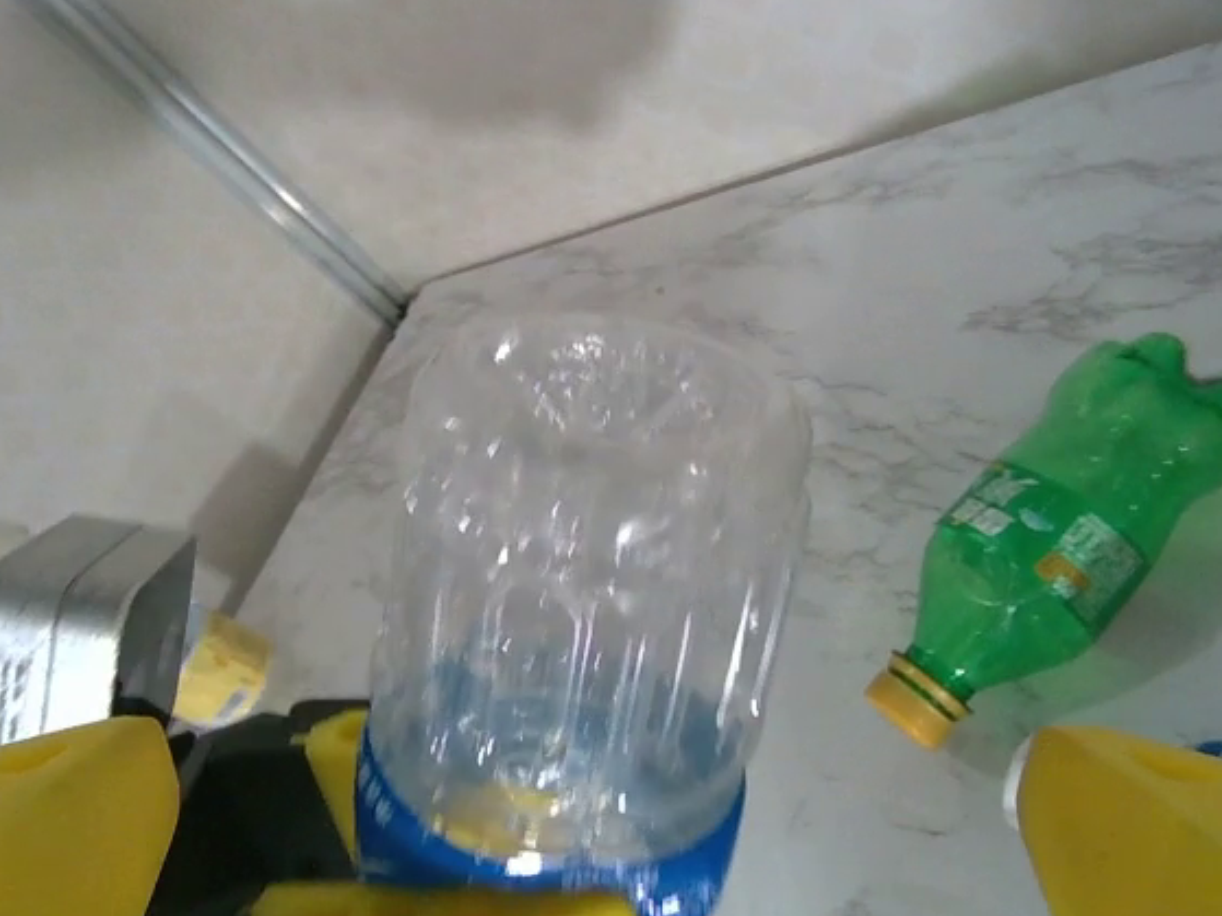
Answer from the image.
* **est. length of the green bottle at <1061, 527> (mm):** 151
* **the green bottle at <1061, 527> depth (mm):** 274
